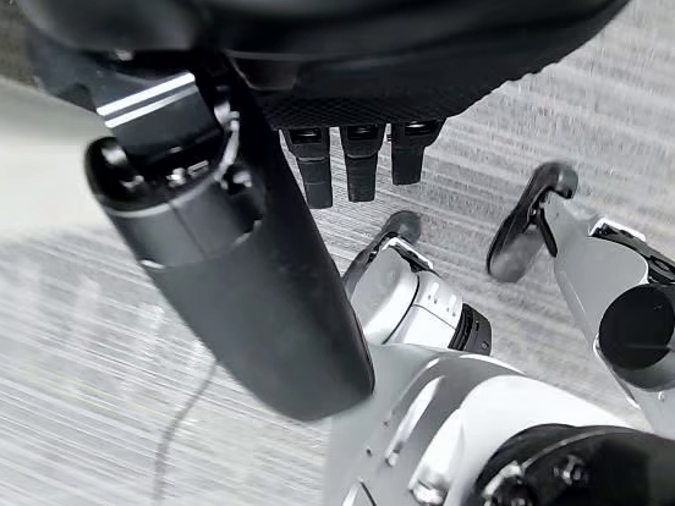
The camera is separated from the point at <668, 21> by 541mm.
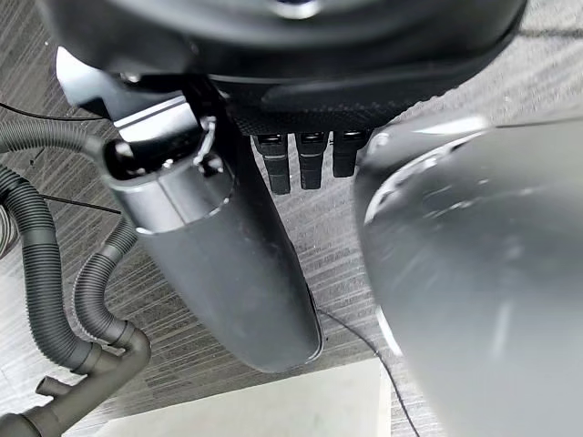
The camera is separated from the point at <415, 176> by 128mm.
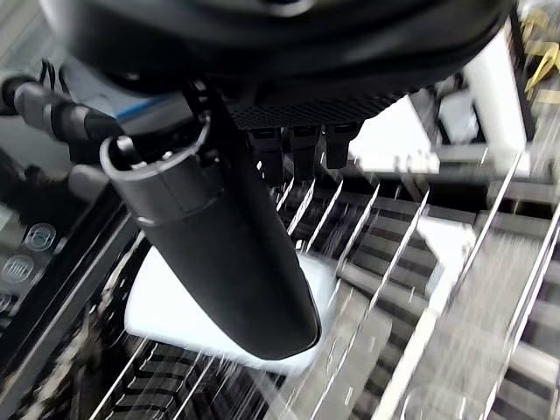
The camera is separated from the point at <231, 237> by 60mm.
